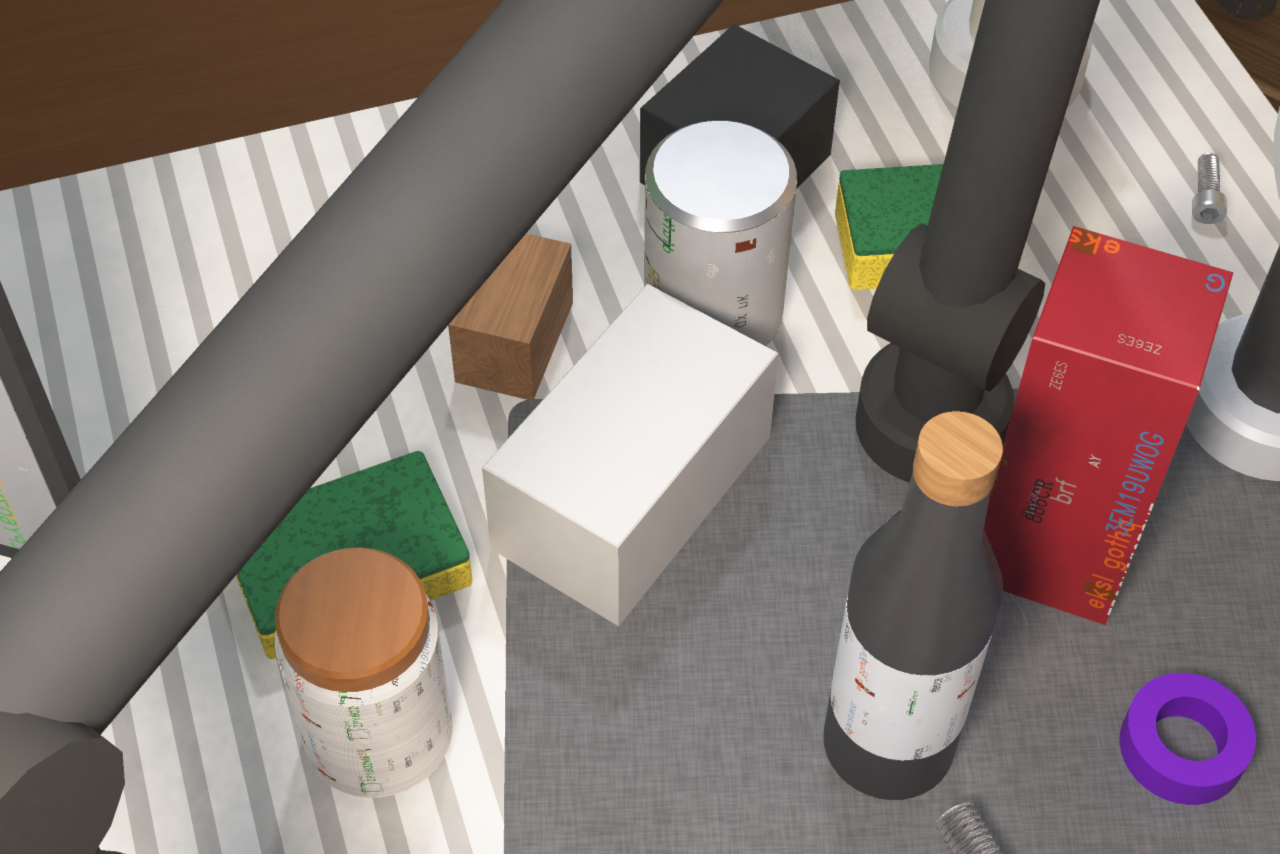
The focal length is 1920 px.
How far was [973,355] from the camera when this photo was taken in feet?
2.863

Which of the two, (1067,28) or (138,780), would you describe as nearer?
(1067,28)

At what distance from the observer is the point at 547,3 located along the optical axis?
49.4cm

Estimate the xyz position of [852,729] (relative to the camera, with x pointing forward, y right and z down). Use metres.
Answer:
(0.825, 0.091, 0.130)

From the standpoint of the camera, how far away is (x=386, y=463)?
3.050 feet

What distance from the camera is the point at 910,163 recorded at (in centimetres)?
108.9

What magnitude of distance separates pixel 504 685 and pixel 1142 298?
0.336 metres

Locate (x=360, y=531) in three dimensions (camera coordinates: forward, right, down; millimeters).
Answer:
(907, -132, 49)

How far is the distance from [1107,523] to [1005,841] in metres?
0.147

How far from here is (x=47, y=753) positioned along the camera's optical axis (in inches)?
17.34

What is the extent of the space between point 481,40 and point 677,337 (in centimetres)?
43.3

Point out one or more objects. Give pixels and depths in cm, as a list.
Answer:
- block (514, 320): 95.8 cm
- can (721, 223): 91.5 cm

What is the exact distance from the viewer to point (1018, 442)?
0.830 meters

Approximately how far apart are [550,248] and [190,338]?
197mm

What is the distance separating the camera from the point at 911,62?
1.137m

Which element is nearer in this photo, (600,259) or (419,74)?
(600,259)

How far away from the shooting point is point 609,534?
0.856 metres

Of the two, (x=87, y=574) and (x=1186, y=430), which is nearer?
(x=87, y=574)
